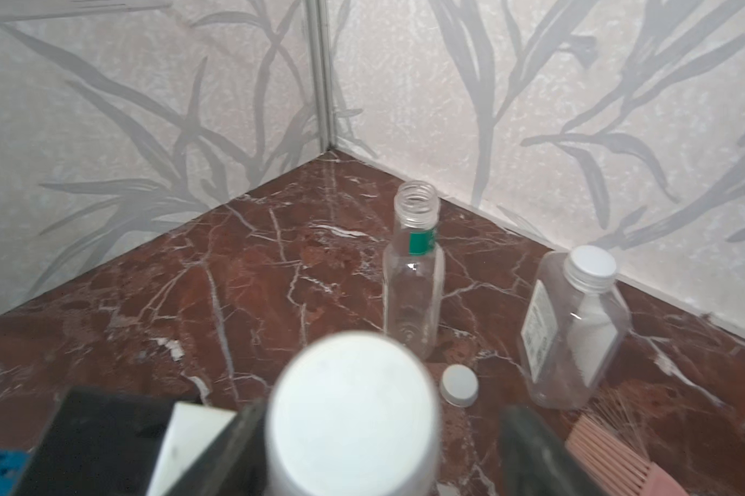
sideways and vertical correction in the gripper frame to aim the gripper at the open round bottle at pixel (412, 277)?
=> Right: 2.7 centimeters; down: 12.8 centimeters
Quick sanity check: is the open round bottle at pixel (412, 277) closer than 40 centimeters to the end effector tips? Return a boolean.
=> True
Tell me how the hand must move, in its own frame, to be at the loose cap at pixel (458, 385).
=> Right: 8.0 centimeters; down: 24.6 centimeters; forward: 21.3 centimeters
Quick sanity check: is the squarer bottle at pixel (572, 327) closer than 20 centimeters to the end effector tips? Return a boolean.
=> False
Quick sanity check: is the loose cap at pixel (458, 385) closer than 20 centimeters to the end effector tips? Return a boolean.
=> False
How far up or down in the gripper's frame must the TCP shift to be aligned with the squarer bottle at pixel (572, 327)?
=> Down: 14.0 centimeters
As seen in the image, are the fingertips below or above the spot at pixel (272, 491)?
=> Above
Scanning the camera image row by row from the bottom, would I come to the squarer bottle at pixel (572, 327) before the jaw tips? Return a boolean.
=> False
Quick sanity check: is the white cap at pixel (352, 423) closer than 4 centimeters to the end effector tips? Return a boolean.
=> True
